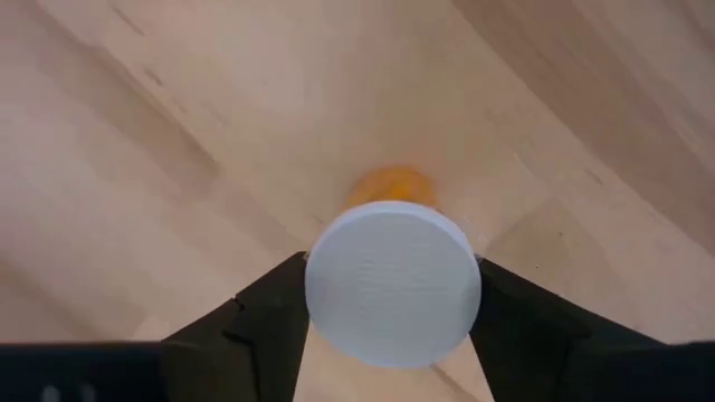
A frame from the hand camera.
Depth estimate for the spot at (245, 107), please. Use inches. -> It's about 5.9 in away.
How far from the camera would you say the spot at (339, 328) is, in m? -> Roughly 0.093 m from the viewpoint.
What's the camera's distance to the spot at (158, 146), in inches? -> It's 6.4 in away.
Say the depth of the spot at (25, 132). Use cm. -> Close to 16.7 cm.
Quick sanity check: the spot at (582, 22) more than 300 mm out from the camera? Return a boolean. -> False
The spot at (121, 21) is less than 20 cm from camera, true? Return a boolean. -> True
